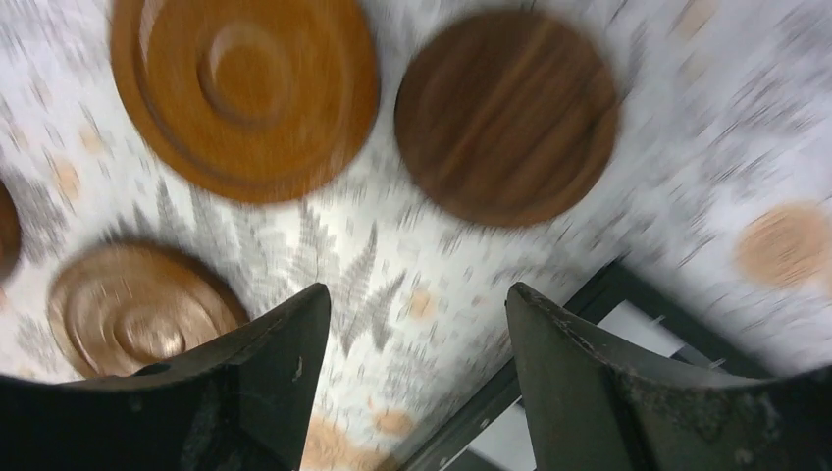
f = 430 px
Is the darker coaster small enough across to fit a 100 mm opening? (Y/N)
Y
